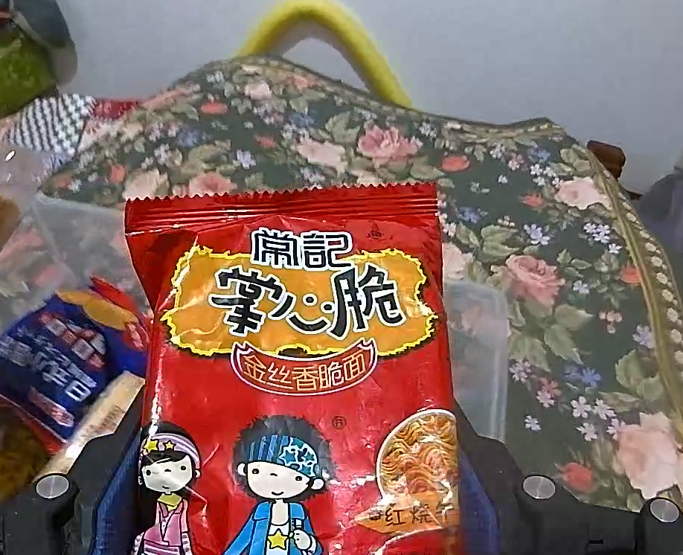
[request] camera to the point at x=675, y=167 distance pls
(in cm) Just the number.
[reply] 122.3
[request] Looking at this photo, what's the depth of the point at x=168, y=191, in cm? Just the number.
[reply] 35.6
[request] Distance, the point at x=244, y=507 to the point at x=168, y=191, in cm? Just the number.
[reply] 32.6
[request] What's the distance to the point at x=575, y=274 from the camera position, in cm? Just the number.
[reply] 32.7
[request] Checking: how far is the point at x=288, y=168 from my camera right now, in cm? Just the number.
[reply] 39.4
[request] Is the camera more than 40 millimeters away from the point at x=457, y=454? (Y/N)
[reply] Y
